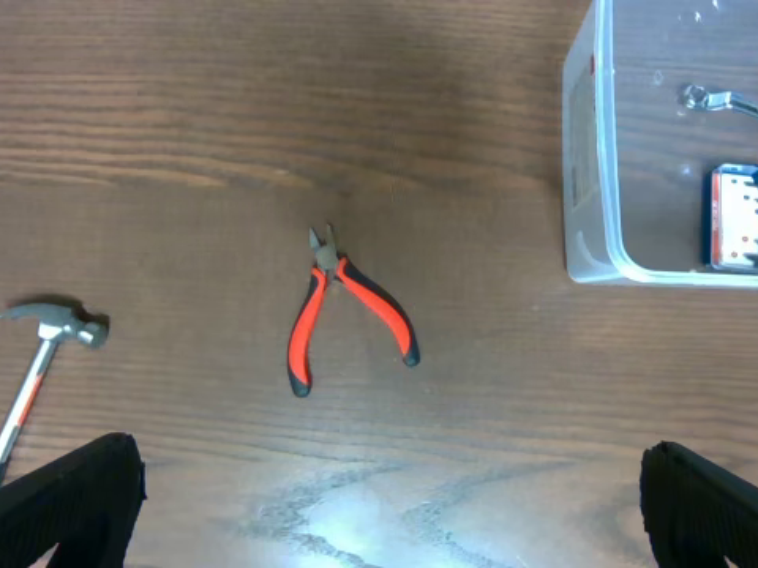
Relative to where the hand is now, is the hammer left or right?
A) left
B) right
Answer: A
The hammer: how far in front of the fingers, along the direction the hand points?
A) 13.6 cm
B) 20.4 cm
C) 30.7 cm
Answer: B
